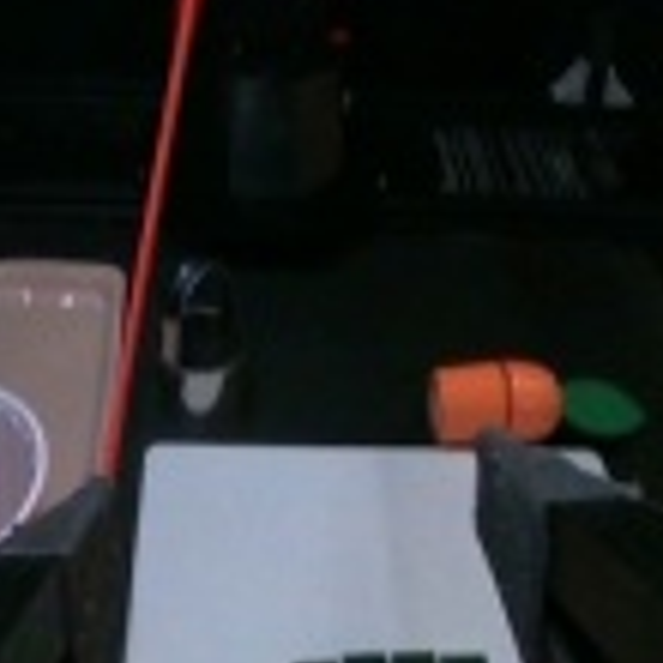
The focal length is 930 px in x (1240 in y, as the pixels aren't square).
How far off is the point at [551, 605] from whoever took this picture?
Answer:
124 mm
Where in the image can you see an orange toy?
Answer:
[503, 400]
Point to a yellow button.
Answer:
The camera can't see the yellow button from here.
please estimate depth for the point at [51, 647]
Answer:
109 mm
